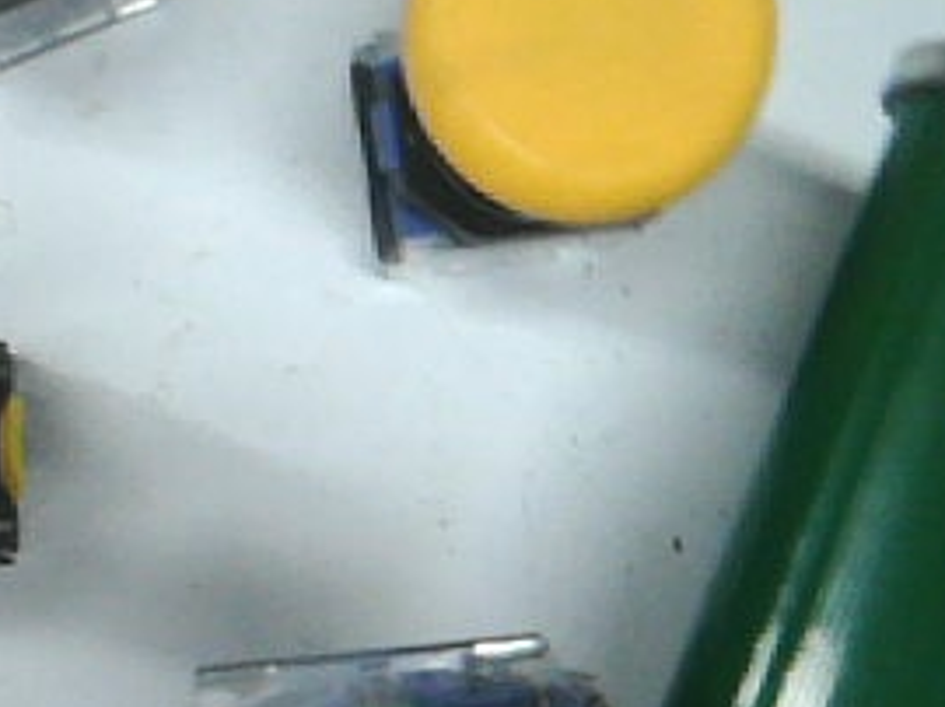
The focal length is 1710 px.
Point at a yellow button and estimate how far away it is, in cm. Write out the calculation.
Location: (589, 5)
Endpoints: (404, 31), (775, 31)
Size in the image = 775 − 404 = 371 px
Physical size ≈ 3.8 cm
Distance from the camera = focal length × physical size / size in the image = 1710 × 3.8 / 371 = 17.5 cm
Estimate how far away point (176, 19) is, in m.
0.24
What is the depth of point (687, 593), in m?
0.25
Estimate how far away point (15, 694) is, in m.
0.24
